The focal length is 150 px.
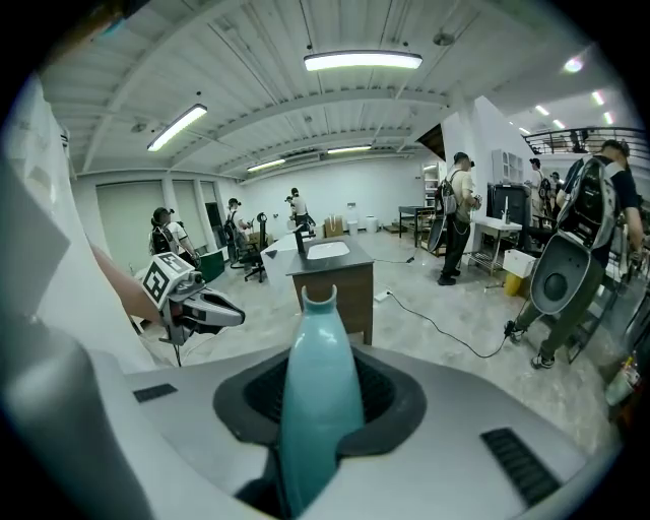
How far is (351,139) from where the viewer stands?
2950 mm

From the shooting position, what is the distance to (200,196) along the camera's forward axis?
9.721 feet

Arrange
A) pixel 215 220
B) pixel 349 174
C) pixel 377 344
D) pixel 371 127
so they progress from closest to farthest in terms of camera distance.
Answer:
pixel 377 344
pixel 371 127
pixel 215 220
pixel 349 174

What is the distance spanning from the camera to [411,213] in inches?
113.23

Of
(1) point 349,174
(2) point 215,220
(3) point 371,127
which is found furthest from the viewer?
(1) point 349,174

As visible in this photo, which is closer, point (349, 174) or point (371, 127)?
point (371, 127)

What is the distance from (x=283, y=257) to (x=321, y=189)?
3.295 m

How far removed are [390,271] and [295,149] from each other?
3516mm

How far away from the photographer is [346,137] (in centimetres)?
293.2

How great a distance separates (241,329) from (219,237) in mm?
3423

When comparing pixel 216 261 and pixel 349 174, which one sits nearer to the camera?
pixel 216 261

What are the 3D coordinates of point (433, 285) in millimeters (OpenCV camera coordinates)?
(1328, 252, 1650)

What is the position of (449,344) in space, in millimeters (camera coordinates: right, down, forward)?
(965, 618, 917)

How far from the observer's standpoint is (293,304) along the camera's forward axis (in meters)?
1.783

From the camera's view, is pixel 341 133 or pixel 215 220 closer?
pixel 341 133

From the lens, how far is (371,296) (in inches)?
35.78

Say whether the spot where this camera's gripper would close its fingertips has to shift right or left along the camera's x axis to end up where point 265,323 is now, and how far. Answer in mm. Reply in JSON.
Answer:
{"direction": "left", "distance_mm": 626}

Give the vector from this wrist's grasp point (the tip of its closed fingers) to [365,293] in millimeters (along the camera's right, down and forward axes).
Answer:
(247, 114, 791)

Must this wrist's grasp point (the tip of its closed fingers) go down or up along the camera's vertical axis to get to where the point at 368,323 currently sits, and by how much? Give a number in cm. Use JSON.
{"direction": "down", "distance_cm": 34.9}

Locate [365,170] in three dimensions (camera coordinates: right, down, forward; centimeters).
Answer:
(120.9, -289.7, 412.9)

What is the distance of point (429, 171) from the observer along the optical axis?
3921mm

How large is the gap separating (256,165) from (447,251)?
4.873m

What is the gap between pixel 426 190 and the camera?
164.00 inches

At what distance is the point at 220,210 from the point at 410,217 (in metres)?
5.533

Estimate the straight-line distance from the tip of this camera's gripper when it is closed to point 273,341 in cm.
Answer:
140.7

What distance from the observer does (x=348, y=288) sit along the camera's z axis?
34.65 inches

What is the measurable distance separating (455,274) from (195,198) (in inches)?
215.41
